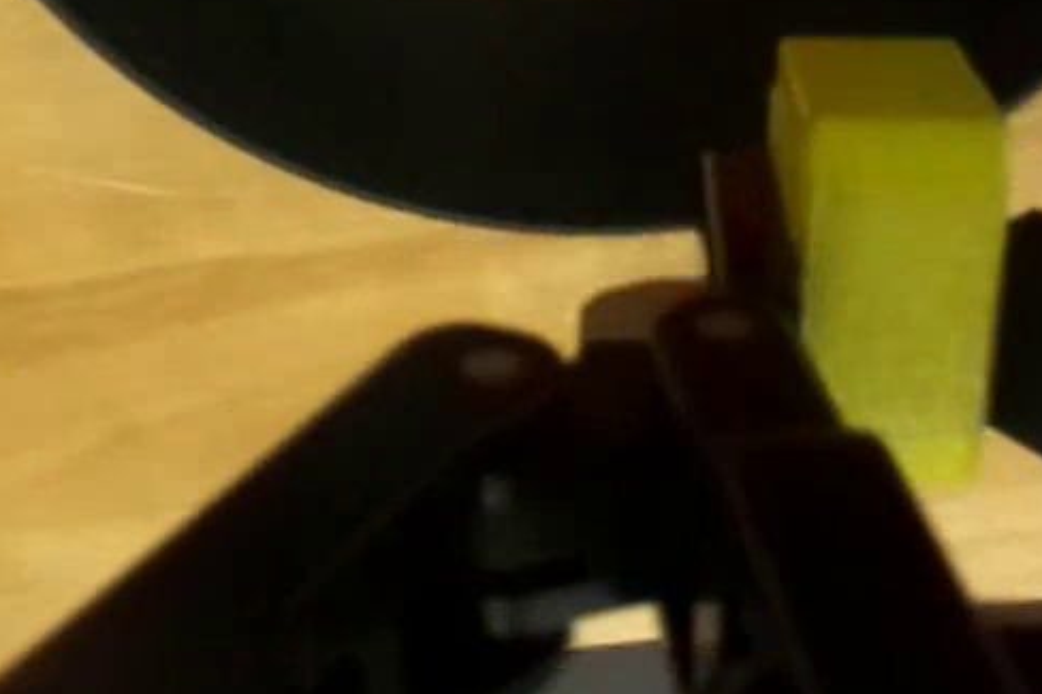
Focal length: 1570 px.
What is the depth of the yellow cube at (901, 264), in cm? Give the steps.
Physical size ≈ 1.9 cm
Endpoints: (795, 264), (1002, 264)
Apparent size = 1002 - 795 = 207 px
Depth = focal length · physical size / apparent size = 1570 · 1.9 / 207 = 14.4 cm
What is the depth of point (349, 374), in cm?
34.7
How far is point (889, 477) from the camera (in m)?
0.099
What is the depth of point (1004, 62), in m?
0.218
